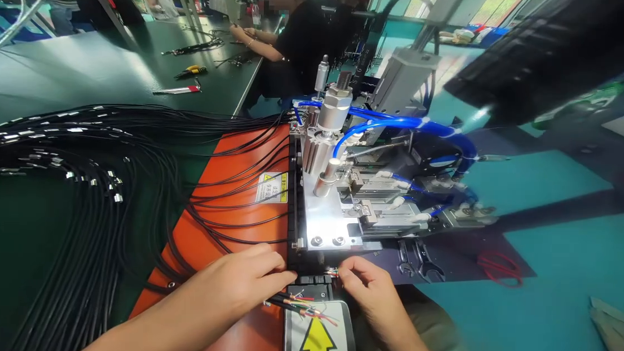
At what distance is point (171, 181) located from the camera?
277mm

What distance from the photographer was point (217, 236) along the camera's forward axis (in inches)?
8.87

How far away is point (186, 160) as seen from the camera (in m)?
0.31

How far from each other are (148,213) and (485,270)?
2.039 feet

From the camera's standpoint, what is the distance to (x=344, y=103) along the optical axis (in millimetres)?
140

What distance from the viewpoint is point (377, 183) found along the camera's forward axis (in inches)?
11.95

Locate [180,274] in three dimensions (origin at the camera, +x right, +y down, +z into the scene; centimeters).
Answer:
(-15.1, 14.9, 20.1)

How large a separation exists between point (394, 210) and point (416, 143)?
0.13m

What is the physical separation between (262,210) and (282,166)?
0.12 m

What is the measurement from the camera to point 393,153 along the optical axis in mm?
328

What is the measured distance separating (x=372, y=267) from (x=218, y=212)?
0.22 meters

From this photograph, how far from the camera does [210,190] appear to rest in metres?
0.28

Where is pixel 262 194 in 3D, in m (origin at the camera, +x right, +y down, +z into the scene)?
(-0.082, 0.041, 0.289)

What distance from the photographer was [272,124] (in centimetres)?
41.1

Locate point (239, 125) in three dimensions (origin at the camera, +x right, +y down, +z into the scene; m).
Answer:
(-0.170, -0.153, 0.396)

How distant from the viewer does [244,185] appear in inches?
11.78
